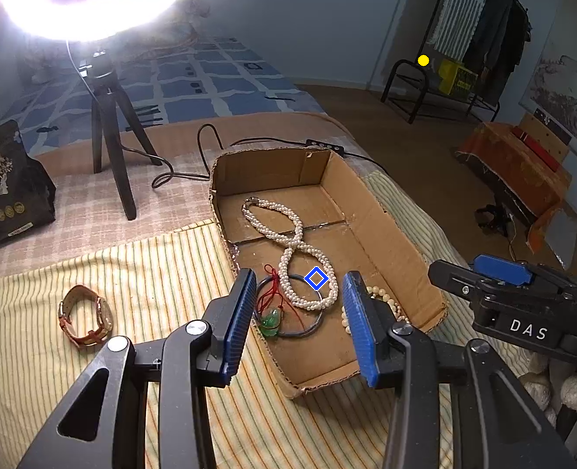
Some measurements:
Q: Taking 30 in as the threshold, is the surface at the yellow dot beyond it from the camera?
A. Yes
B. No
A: A. Yes
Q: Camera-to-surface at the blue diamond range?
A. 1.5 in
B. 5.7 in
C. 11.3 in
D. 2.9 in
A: C. 11.3 in
